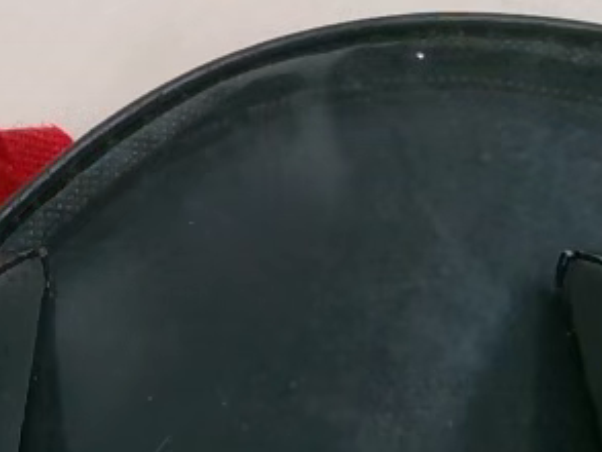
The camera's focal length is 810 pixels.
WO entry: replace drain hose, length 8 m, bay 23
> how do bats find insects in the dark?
Most use echolocation, making high-pitched calls and listening for the echoes.
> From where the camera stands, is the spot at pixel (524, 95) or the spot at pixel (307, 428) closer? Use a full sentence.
For the spot at pixel (524, 95) versus the spot at pixel (307, 428), closer to the camera is the spot at pixel (307, 428).
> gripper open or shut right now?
open
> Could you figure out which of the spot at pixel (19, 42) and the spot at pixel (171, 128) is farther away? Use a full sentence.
Of the two, the spot at pixel (19, 42) and the spot at pixel (171, 128), the farther is the spot at pixel (19, 42).
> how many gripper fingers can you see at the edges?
two
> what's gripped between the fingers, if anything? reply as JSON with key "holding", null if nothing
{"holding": null}
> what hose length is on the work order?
8 m
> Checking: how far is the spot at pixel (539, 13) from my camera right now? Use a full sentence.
As far as I can tell, the spot at pixel (539, 13) is 0.156 metres from the camera.
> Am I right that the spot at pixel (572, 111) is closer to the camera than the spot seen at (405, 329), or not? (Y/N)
N.
